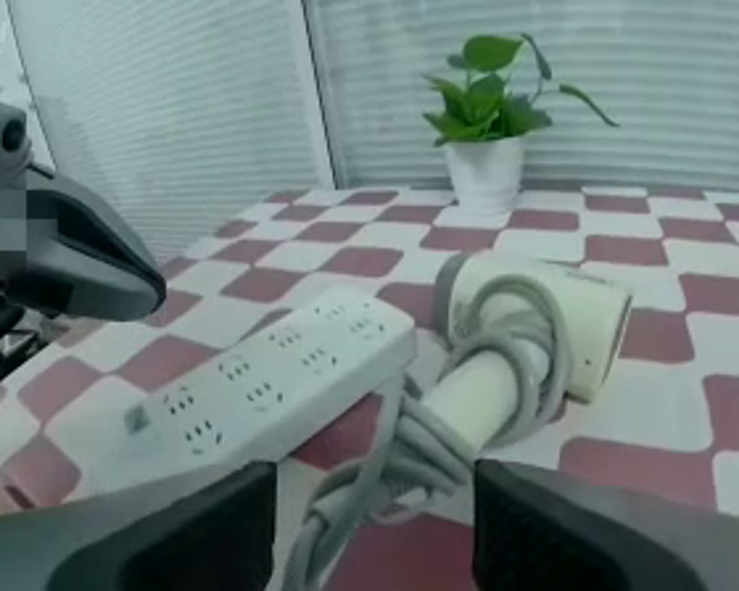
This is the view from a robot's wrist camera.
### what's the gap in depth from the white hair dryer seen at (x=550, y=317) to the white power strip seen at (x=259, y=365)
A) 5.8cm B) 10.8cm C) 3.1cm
A) 5.8cm

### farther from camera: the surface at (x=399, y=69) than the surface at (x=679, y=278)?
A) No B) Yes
B) Yes

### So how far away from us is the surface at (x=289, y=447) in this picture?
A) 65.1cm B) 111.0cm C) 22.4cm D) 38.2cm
C) 22.4cm

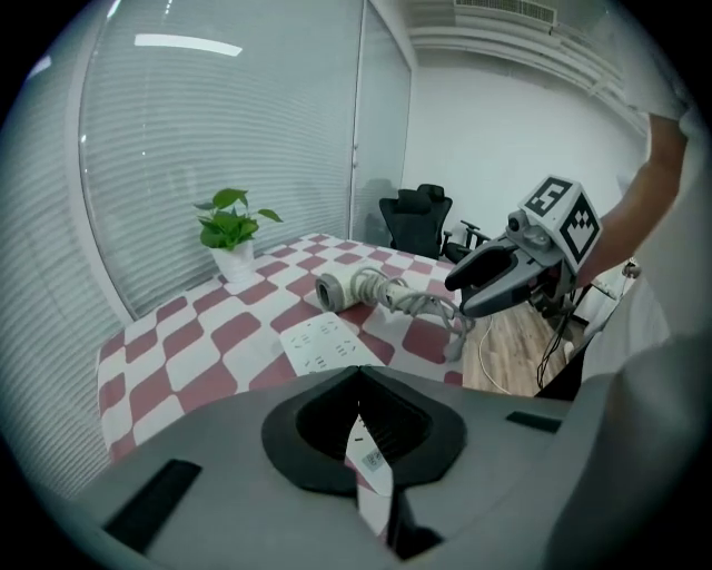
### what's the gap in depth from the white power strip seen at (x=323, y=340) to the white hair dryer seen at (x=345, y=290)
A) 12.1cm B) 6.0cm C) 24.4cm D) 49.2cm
B) 6.0cm

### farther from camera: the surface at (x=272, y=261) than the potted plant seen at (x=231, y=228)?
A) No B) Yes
B) Yes

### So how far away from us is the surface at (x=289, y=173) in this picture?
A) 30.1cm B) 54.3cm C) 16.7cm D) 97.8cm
B) 54.3cm

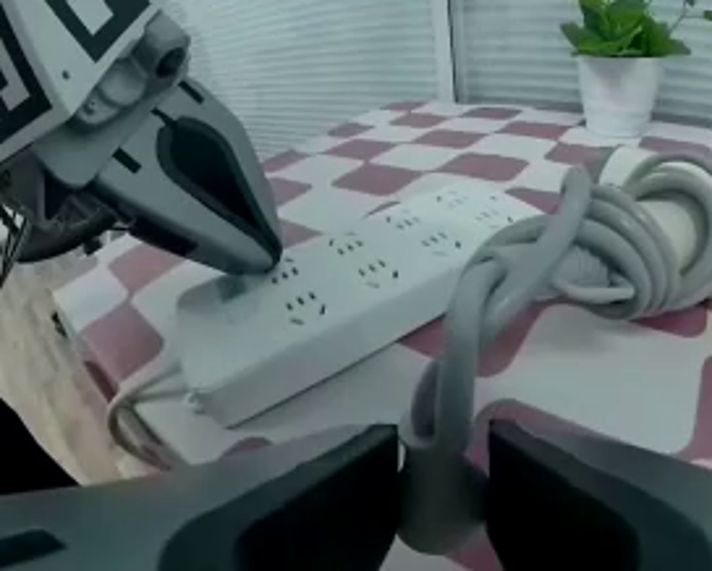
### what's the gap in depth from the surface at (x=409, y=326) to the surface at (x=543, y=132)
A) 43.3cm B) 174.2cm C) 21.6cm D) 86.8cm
C) 21.6cm

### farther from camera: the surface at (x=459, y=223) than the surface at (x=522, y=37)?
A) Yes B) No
B) No

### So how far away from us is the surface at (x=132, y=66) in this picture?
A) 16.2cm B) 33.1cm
A) 16.2cm

